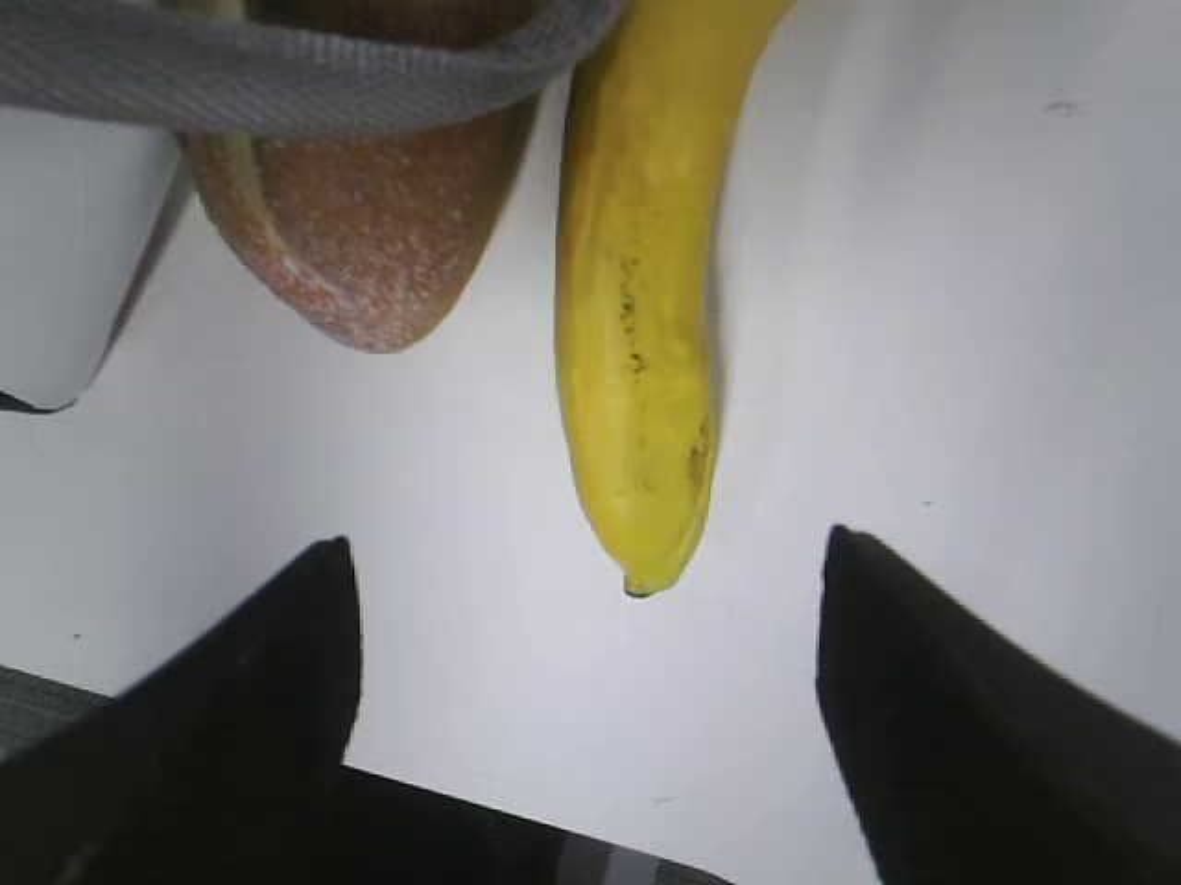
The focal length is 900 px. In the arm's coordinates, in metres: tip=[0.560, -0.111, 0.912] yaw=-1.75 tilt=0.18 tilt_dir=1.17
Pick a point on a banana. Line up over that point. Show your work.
Banana: at (637, 314)
Spot straight below the gripper: (645, 380)
Error right in the picture ≈ -0.002 m
Error up in the picture ≈ 0.015 m
Picture right, in the arm's axes = (cos(yaw), sin(yaw)) = (cos(-1.75), sin(-1.75)) = (-0.178, -0.984)
Picture up, in the arm's axes = (-sin(yaw), cos(yaw)) = (0.984, -0.178)
Move = error right × picture right + error up × picture up = -0.002 × (-0.178, -0.984) + 0.015 × (0.984, -0.178) = (0.015, -0.001) m
Goal = tip + move = (0.560, -0.111) + (0.015, -0.001) = (0.575, -0.112) m
Distance to move = √(0.015² + (-0.001)²) = 0.015 m
Already lined up (within 0.02 m)? 0.015 < 0.02, so yes
